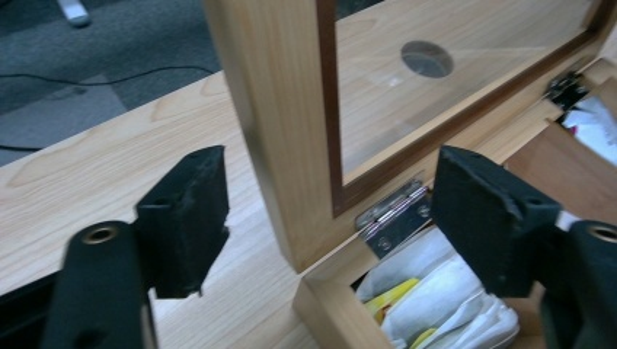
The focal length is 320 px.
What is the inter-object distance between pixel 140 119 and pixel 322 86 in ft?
0.656

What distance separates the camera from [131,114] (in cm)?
22.9

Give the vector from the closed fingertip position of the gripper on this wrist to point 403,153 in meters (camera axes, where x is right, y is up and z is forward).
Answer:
(0.027, 0.010, 0.012)

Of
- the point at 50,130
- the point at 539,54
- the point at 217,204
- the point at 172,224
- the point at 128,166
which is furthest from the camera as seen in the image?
the point at 50,130

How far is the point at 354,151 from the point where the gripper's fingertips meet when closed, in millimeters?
121

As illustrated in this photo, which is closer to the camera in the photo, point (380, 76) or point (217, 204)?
point (217, 204)

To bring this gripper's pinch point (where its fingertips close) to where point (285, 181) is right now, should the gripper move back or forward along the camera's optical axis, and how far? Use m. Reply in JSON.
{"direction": "back", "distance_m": 0.028}

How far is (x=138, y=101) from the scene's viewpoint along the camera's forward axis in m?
1.062

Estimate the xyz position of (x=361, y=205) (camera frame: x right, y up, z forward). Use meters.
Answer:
(0.019, -0.011, 0.115)

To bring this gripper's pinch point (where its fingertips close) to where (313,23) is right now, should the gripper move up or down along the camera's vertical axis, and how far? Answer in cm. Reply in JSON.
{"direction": "up", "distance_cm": 3.1}

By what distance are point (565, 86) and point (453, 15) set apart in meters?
0.194

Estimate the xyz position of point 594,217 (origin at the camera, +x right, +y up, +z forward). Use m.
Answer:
(0.146, -0.022, 0.160)

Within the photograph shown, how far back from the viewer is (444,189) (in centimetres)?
8.7

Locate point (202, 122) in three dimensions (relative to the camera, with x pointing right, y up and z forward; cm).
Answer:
(-7.7, 3.8, 23.1)

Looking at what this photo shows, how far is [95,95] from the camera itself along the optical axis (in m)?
1.054

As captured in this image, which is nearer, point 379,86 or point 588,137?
point 588,137

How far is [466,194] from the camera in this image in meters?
0.077

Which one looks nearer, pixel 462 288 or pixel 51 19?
pixel 462 288

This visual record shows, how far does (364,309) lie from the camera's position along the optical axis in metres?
0.108

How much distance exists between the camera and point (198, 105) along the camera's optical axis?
238mm

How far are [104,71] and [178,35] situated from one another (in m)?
0.307

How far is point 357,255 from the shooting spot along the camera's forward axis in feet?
0.384

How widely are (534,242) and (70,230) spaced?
0.222 m

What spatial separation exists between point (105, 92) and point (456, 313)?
1.244m

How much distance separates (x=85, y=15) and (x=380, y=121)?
1.431 m

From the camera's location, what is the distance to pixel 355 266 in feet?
0.377

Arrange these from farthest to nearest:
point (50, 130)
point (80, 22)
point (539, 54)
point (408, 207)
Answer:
point (80, 22) → point (50, 130) → point (539, 54) → point (408, 207)
